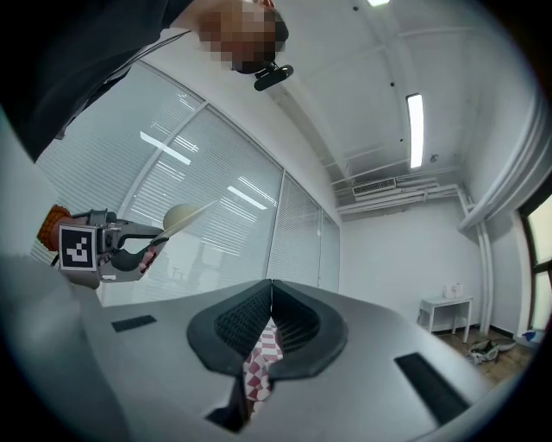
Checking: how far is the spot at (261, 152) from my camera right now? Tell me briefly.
The spot at (261, 152) lies at roughly 1322 mm from the camera.
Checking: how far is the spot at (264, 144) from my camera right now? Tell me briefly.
The spot at (264, 144) lies at roughly 1307 mm from the camera.
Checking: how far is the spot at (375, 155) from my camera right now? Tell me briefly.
The spot at (375, 155) lies at roughly 2063 mm from the camera.
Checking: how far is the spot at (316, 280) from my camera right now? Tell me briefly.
The spot at (316, 280) lies at roughly 1741 mm from the camera.
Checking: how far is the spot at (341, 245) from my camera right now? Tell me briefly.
The spot at (341, 245) lies at roughly 2854 mm from the camera.
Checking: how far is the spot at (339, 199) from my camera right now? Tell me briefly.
The spot at (339, 199) lies at roughly 3134 mm from the camera.
